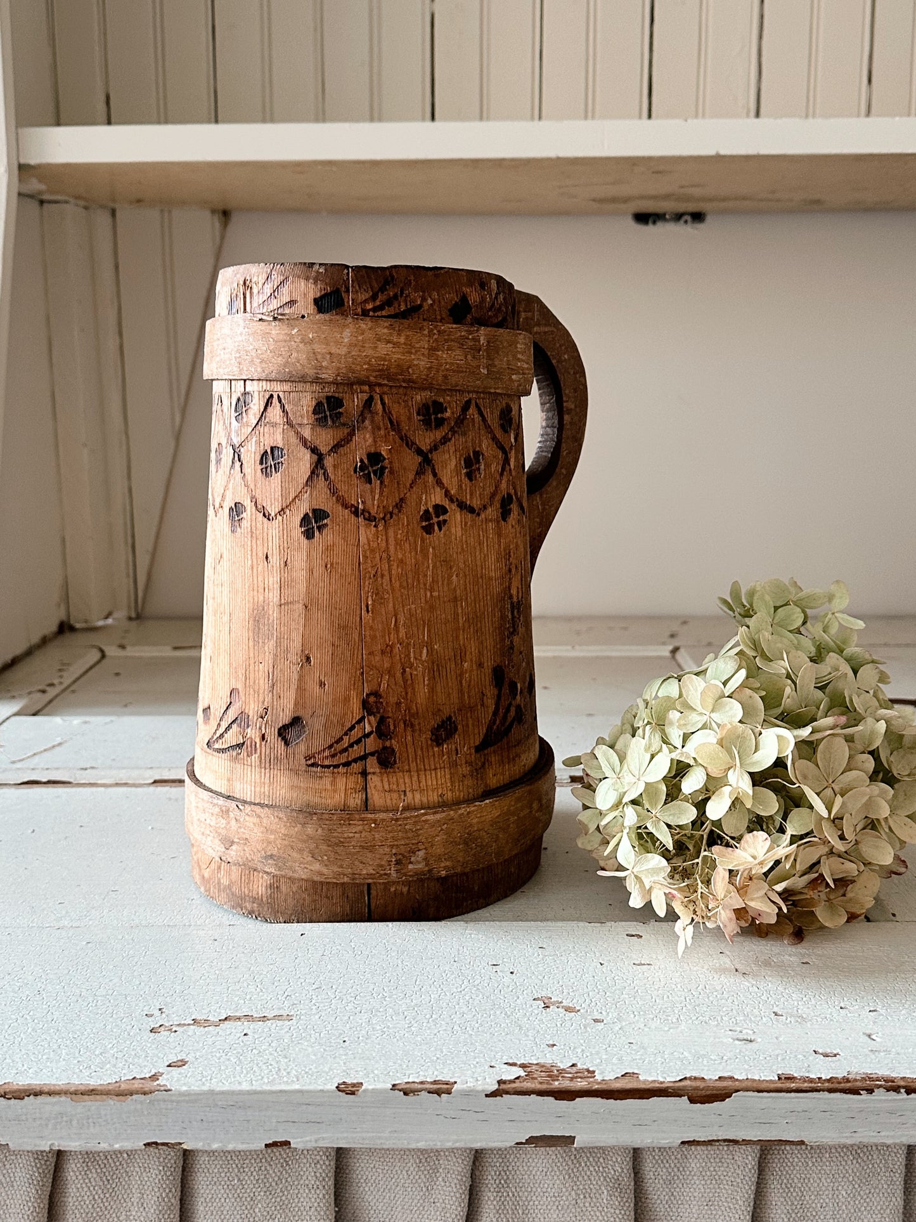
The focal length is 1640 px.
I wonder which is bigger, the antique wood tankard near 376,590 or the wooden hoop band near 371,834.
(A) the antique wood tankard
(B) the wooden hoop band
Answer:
(A)
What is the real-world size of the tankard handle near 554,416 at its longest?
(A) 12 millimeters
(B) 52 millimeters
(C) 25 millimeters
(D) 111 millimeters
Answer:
(D)
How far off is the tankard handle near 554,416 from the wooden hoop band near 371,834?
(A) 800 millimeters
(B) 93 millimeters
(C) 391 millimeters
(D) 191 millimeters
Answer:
(D)
